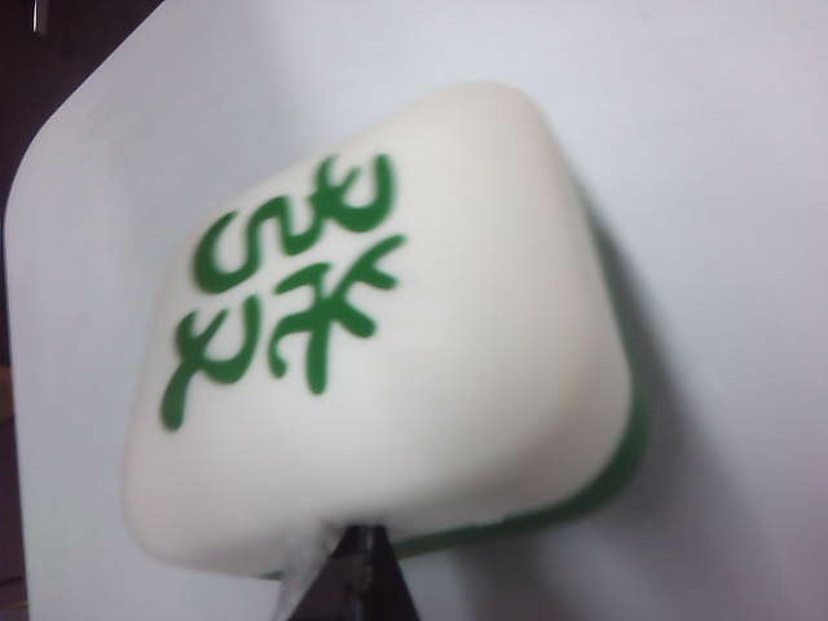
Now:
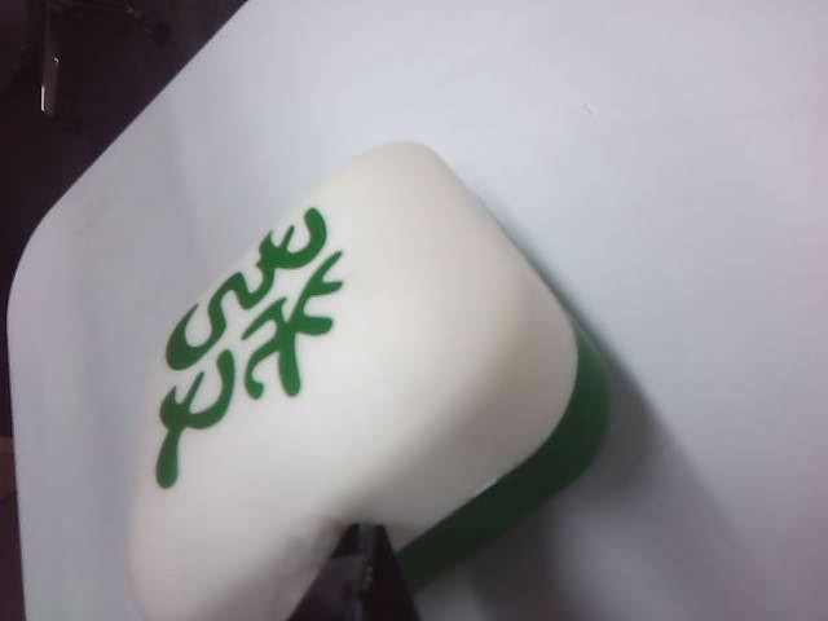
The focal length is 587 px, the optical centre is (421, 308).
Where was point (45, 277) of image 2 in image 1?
[45, 187]
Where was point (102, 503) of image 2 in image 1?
[106, 416]
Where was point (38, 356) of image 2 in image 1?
[37, 268]
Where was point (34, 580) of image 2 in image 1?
[34, 490]
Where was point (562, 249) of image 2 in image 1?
[602, 163]
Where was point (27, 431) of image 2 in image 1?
[27, 343]
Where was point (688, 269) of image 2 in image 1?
[739, 187]
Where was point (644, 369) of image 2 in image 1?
[685, 289]
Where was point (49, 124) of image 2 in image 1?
[41, 47]
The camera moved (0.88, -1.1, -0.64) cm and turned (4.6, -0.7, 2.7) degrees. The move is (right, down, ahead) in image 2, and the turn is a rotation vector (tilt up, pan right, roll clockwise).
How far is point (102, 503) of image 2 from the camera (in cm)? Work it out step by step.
Same point in image 1: (106, 416)
Lens distortion: small
Without the rotation = (106, 416) rotated by (-4.6, 0.7, -2.7) degrees = (116, 480)
Parallax in y = 480 - 503 = -23 px
Pixels from centre = 480 - 308 = 172 px
Depth = (focal length * move down - pixels from centre * move ahead) / parallax = (587 * (-1.1) - 172 * (-0.64)) / (-23) = (-645.7 - (-110.08)) / (-23) = -535.62 / (-23) = 23.3 cm
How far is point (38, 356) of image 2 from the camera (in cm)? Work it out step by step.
Same point in image 1: (37, 268)
Lens distortion: small
Without the rotation = (37, 268) rotated by (-4.6, 0.7, -2.7) degrees = (47, 333)
Parallax in y = 333 - 356 = -23 px
Pixels from centre = 333 - 308 = 25 px
Depth = (focal length * move down - pixels from centre * move ahead) / parallax = (587 * (-1.1) - 25 * (-0.64)) / (-23) = (-645.7 - (-16)) / (-23) = -629.7 / (-23) = 27.4 cm
